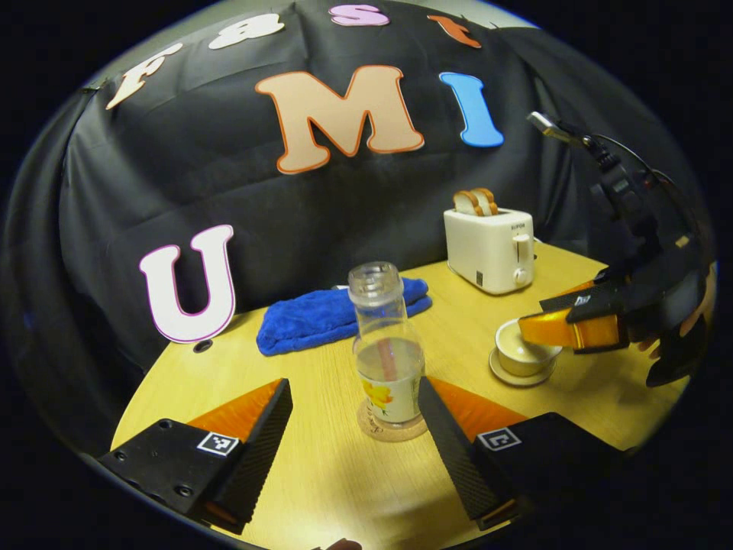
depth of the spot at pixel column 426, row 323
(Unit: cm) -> Approximately 37.9 centimeters.
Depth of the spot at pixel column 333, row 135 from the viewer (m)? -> Approximately 0.434 meters.
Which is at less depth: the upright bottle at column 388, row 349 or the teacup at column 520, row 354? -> The upright bottle.
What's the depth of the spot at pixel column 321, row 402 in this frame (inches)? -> Approximately 10.1 inches.
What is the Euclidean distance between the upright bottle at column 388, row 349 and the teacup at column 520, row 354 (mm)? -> Approximately 157 millimeters.
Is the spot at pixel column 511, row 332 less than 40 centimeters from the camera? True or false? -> True.
